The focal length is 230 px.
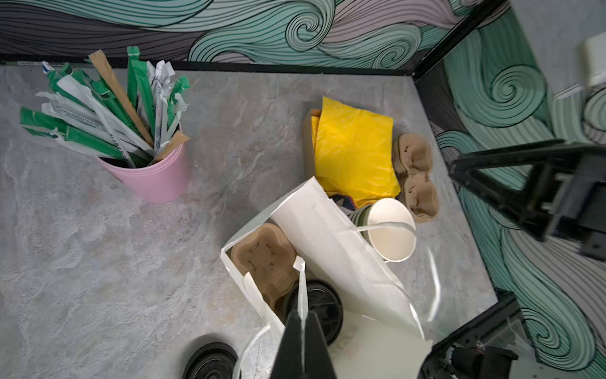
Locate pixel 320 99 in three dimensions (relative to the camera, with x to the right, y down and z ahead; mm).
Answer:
(45, -228, 617)

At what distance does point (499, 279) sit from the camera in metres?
0.706

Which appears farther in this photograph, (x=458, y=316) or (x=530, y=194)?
(x=458, y=316)

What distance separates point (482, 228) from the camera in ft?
2.376

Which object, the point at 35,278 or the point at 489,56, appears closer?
the point at 35,278

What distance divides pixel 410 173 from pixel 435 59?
42.5 centimetres

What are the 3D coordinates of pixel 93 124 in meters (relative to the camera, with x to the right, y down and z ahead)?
(-0.242, -0.070, 0.257)

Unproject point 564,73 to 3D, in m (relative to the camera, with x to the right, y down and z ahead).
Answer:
(0.538, -0.223, 0.478)

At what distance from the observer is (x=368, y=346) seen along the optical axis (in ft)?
0.996

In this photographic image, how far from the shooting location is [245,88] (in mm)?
543

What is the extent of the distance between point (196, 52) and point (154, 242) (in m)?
0.400

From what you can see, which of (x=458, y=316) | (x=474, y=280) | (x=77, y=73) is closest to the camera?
(x=77, y=73)

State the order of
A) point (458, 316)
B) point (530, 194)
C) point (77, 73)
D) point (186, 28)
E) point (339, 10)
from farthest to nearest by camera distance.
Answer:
1. point (458, 316)
2. point (339, 10)
3. point (186, 28)
4. point (77, 73)
5. point (530, 194)

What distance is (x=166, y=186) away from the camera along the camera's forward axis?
0.357 m

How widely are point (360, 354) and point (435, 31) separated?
0.809 m

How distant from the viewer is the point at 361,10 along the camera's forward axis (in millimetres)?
550

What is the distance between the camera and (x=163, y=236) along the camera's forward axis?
15.85 inches

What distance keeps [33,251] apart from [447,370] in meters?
0.817

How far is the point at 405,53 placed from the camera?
0.730 m

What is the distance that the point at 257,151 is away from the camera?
1.678 ft

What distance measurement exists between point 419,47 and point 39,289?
102.2 cm

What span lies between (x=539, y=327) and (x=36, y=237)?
1.145 m

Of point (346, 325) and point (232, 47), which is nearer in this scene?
point (346, 325)
